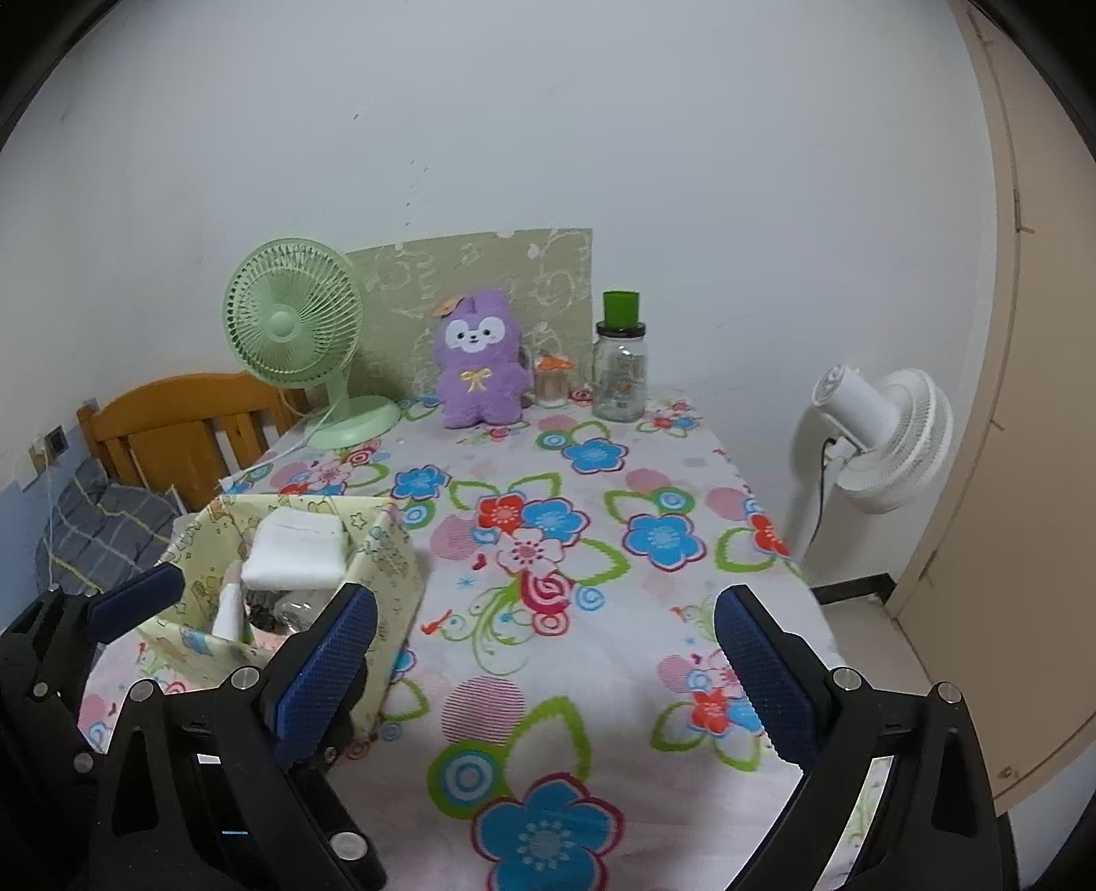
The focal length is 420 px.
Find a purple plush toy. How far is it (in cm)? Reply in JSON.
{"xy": [485, 378], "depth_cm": 60.2}
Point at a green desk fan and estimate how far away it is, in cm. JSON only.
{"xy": [294, 304], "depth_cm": 44.7}
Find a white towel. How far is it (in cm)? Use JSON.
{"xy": [299, 549], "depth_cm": 23.9}
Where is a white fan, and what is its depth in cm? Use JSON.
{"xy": [896, 428], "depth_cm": 54.1}
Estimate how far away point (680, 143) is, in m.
0.516
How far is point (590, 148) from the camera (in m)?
0.532
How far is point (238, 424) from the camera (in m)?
0.739
